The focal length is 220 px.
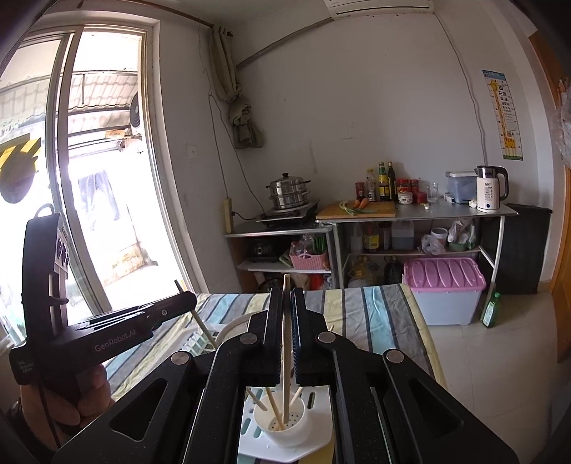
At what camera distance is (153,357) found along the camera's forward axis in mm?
409

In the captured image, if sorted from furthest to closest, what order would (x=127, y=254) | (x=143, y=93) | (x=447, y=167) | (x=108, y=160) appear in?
1. (x=127, y=254)
2. (x=108, y=160)
3. (x=447, y=167)
4. (x=143, y=93)

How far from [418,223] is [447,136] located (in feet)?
2.143

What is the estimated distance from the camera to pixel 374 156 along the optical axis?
132.4 cm

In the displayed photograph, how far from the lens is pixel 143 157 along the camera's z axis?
2273mm

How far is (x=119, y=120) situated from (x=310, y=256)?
3006 mm

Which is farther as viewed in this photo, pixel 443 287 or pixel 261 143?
pixel 261 143

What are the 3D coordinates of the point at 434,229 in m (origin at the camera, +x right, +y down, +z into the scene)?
(1.020, -0.068, 1.244)

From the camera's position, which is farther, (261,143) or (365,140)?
(261,143)

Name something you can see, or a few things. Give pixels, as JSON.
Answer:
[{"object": "cup", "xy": [282, 428]}, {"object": "chopstick", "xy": [286, 343]}]

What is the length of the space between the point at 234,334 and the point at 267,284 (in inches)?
49.64

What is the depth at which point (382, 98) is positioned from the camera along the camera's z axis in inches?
45.28

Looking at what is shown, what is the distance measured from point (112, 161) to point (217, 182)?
227.7 cm

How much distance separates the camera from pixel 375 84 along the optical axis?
1.131 meters

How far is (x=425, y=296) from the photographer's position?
3.321 feet

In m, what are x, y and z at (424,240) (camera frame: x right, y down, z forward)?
(0.926, 0.007, 1.239)

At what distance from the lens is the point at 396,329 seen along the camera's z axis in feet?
1.237

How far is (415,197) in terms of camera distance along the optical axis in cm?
119.4
